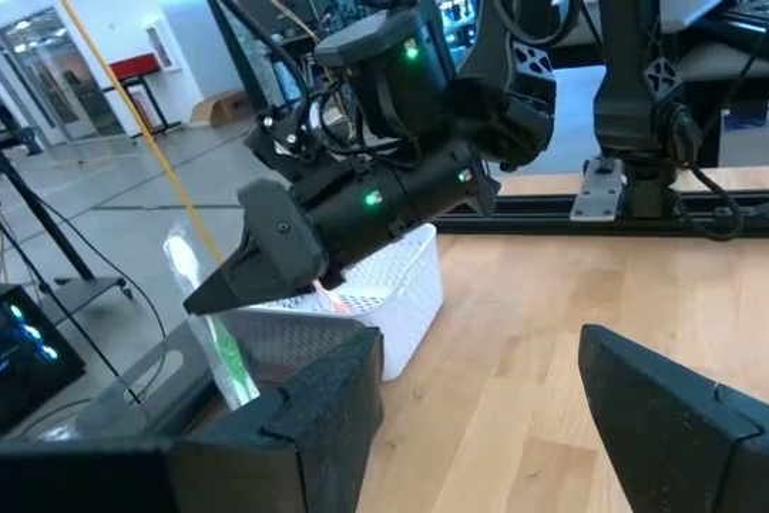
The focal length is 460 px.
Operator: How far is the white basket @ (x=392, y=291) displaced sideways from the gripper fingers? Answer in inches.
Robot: 1.8in to the left, approximately.
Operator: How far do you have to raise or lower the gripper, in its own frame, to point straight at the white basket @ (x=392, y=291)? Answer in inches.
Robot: Shift 3.7in down.
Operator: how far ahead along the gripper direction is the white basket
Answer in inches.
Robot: The white basket: 9.6in.
